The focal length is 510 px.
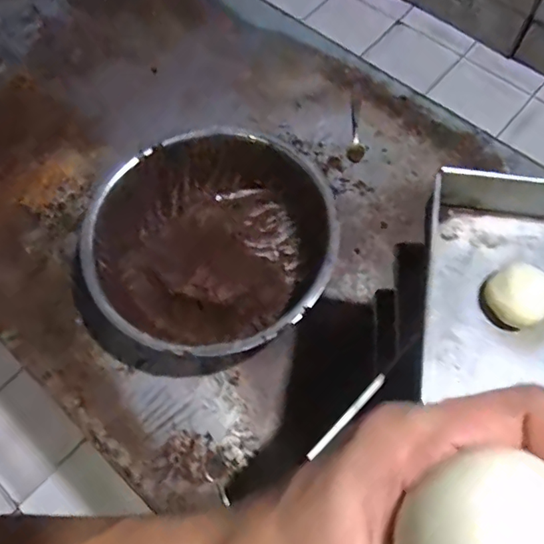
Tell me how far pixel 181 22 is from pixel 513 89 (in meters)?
1.460

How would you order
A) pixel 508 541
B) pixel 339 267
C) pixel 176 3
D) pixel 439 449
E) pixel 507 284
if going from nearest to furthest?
pixel 508 541 → pixel 439 449 → pixel 507 284 → pixel 339 267 → pixel 176 3

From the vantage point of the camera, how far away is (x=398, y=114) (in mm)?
974

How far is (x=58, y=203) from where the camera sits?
2.993 feet

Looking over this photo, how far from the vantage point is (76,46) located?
111.0 centimetres

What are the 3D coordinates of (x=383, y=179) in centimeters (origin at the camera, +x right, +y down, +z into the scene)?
(19.6, -16.3, 89.4)

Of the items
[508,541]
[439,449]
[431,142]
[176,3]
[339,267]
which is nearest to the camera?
[508,541]

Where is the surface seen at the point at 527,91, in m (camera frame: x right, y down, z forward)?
(1.028, -0.728, 2.042)

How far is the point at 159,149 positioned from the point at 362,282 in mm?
376

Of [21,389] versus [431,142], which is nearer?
[431,142]

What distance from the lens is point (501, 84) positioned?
2.084 meters

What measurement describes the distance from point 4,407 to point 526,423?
1.837 meters

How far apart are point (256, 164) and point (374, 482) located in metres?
0.734

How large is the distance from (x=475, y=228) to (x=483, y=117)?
1809 millimetres

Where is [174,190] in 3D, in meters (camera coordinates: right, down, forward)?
(-0.160, -0.134, 0.839)

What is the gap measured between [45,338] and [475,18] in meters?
2.086

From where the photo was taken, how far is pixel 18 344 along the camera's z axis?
81.1 centimetres

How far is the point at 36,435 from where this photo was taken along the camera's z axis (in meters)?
1.748

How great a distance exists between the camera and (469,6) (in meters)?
2.063

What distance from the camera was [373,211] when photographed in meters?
0.872

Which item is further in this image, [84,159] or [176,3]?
[176,3]

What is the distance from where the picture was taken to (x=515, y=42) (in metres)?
2.016

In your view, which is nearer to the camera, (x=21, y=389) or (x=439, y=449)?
(x=439, y=449)
